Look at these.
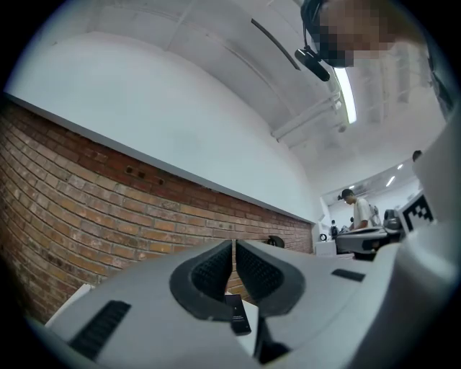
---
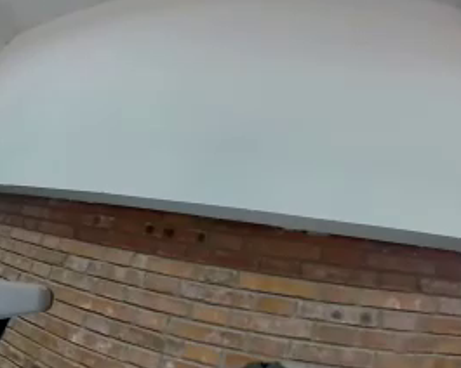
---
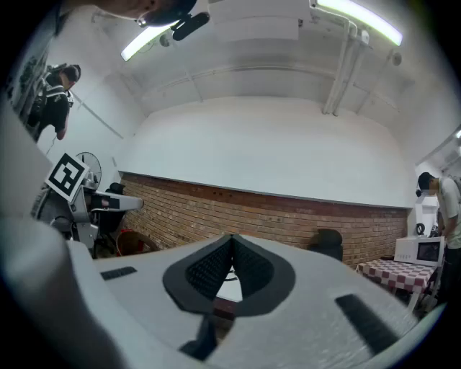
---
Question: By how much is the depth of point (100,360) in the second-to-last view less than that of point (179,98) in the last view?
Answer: 1.172 m.

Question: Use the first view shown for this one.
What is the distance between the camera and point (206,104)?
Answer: Around 0.857 m.

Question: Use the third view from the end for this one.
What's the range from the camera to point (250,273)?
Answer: Around 0.076 m.

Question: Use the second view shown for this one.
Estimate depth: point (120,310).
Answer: Around 0.744 m.

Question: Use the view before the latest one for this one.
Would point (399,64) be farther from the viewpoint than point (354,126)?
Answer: Yes.

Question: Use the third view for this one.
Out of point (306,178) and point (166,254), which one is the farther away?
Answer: Point (306,178).

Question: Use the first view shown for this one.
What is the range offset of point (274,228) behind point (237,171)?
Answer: Around 0.305 m.

